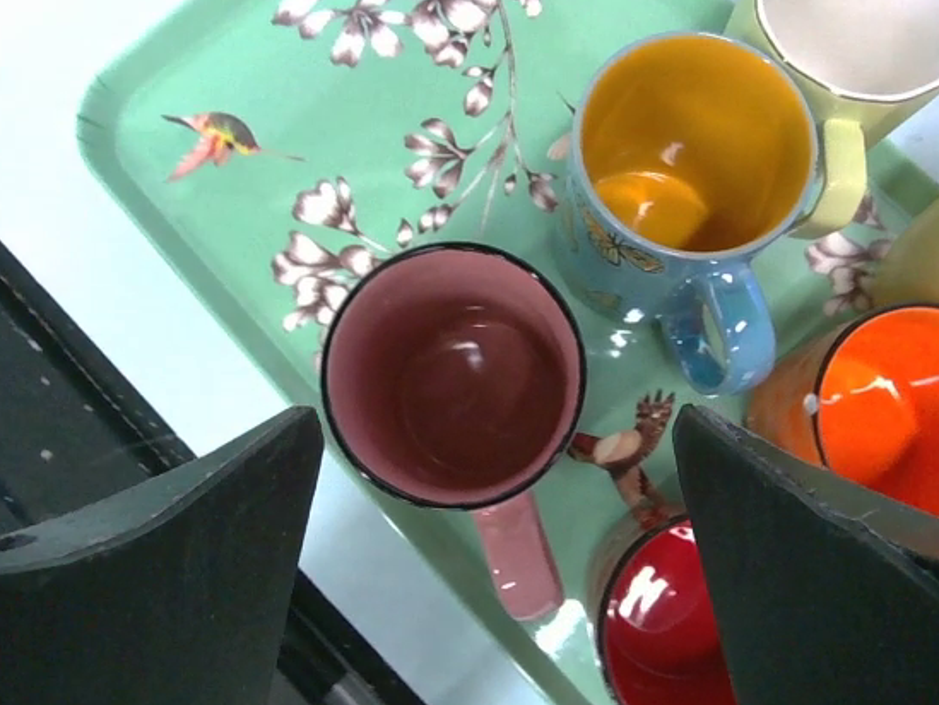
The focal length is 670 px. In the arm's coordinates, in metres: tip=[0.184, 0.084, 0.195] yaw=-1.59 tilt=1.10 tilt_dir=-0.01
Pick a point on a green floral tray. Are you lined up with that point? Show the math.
Green floral tray: pixel (171, 84)
Where the gripper would land if lowered straight down: (512, 455)
Error right in the image: about -0.188 m
Error up in the image: about 0.204 m
Image right, in the arm's axes = (cos(yaw), sin(yaw)) = (cos(-1.59), sin(-1.59)) = (-0.019, -1.000)
Image up, in the arm's axes = (-sin(yaw), cos(yaw)) = (1.000, -0.019)
Move = error right * image right + error up * image up = -0.188 * (-0.019, -1.000) + 0.204 * (1.000, -0.019) = (0.208, 0.184) m
New position = tip + move = (0.184, 0.084) + (0.208, 0.184) = (0.392, 0.268) m
Length of the move = sqrt(0.208^2 + 0.184^2) = 0.278 m
Lined up (within 0.02 m)? 0.278 >= 0.02, so no
